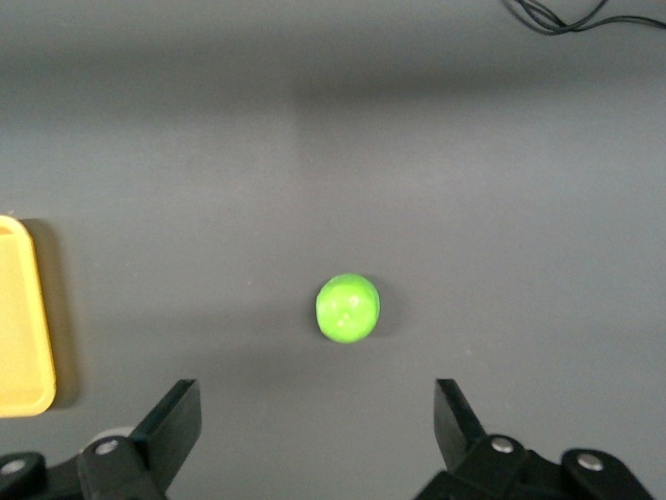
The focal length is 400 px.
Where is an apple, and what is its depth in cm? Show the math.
Position in the image: (348, 307)
Opposite edges: (348, 274), (348, 343)
Span in pixels = 343 - 274 = 69 px
True span: about 7.8 cm
Distance = focal length * true span / span in pixels = 400 * 7.8 / 69 = 45.2 cm
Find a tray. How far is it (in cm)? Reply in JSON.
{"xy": [24, 323], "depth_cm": 54.2}
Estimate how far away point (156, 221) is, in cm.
51.8
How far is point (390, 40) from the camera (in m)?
0.474
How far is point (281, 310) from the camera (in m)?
0.520
